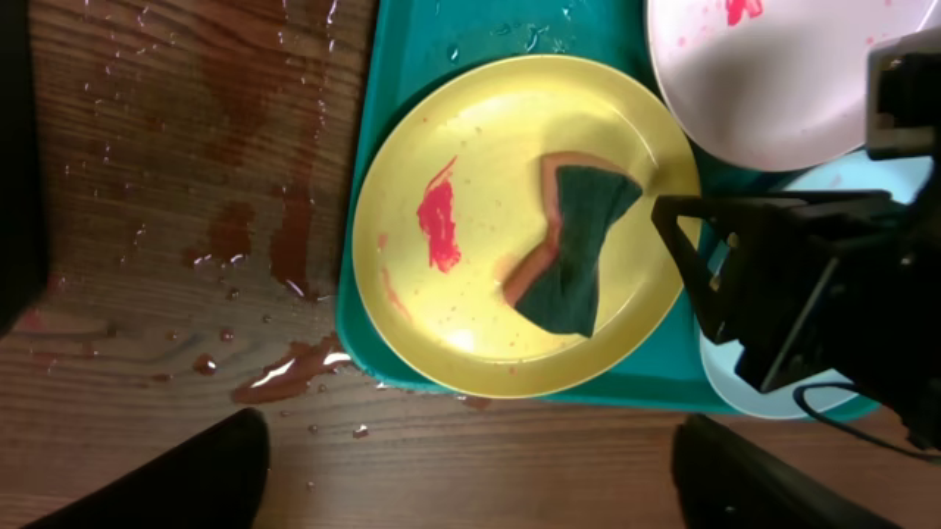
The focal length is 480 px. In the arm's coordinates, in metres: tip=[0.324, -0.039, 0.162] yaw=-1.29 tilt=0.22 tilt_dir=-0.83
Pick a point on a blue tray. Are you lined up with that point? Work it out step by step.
Blue tray: pixel (438, 36)
Where the gripper would land: (406, 220)
Offset right in the image ≈ 0.018 m
Offset up in the image ≈ 0.087 m
Image right, in the arm's axes = (cos(yaw), sin(yaw)) = (cos(-1.29), sin(-1.29)) = (0.277, -0.961)
Image up, in the arm's axes = (-sin(yaw), cos(yaw)) = (0.961, 0.277)
Move = offset right * image right + offset up * image up = 0.018 * (0.277, -0.961) + 0.087 * (0.961, 0.277) = (0.089, 0.007) m
New position = tip + move = (0.324, -0.039) + (0.089, 0.007) = (0.413, -0.032) m
Distance to move = sqrt(0.089^2 + 0.007^2) = 0.089 m
Lined up (within 0.02 m)? 0.089 >= 0.02, so no
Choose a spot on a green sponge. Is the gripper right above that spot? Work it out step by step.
Green sponge: pixel (590, 193)
Where the gripper would land: (406, 220)
Offset right in the image ≈ 0.086 m
Offset up in the image ≈ 0.018 m
Image right, in the arm's axes = (cos(yaw), sin(yaw)) = (cos(-1.29), sin(-1.29)) = (0.277, -0.961)
Image up, in the arm's axes = (-sin(yaw), cos(yaw)) = (0.961, 0.277)
Move = offset right * image right + offset up * image up = 0.086 * (0.277, -0.961) + 0.018 * (0.961, 0.277) = (0.041, -0.078) m
New position = tip + move = (0.324, -0.039) + (0.041, -0.078) = (0.365, -0.117) m
Distance to move = sqrt(0.041^2 + (-0.078)^2) = 0.088 m
Lined up (within 0.02 m)? 0.088 >= 0.02, so no
